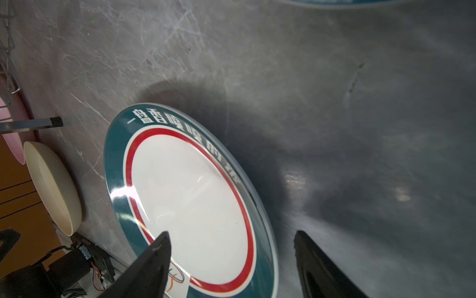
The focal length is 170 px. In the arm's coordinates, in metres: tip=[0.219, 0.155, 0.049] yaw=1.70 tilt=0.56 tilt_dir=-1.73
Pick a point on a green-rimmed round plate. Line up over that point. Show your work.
Green-rimmed round plate: at (181, 188)
Going straight down, the gripper lands at: (247, 214)
Offset right in the picture: about -0.068 m
Offset up in the picture: about -0.005 m, ignoring height (the point only appears above the landing spot because of the viewpoint)
Picture right, in the arm's axes = (cos(yaw), sin(yaw)) = (cos(1.70), sin(1.70)) = (-0.129, 0.992)
Picture up, in the arm's axes = (-sin(yaw), cos(yaw)) = (-0.992, -0.129)
Move = offset right * picture right + offset up * picture up = -0.068 * (-0.129, 0.992) + (-0.005) * (-0.992, -0.129) = (0.014, -0.067) m
New position = tip + move = (0.219, 0.155) + (0.014, -0.067) = (0.233, 0.088) m
Length of the move = sqrt(0.014^2 + (-0.067)^2) = 0.068 m
Lined up to begin with (within 0.02 m)? 0.068 >= 0.02, so no
